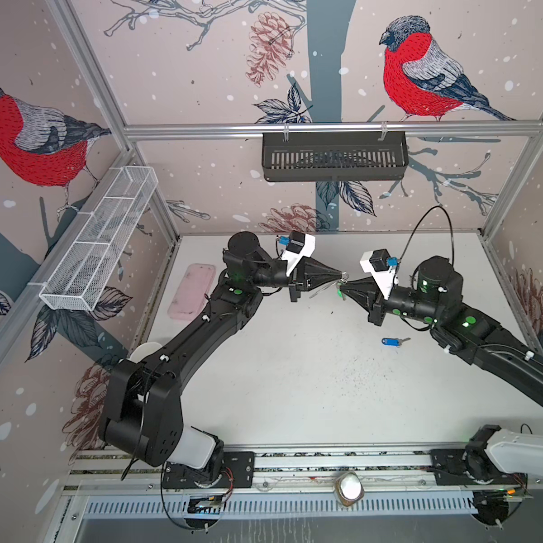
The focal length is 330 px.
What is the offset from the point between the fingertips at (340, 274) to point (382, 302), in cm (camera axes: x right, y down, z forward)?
7.4, 5.0, -6.0
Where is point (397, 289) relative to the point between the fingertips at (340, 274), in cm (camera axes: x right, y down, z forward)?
10.6, 2.7, -4.4
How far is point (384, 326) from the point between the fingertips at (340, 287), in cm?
11.8
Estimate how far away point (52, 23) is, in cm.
73.3
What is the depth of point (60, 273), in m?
0.695
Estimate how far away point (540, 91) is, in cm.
89.2
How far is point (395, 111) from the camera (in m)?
0.953
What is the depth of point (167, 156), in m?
1.043
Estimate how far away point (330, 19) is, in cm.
79.6
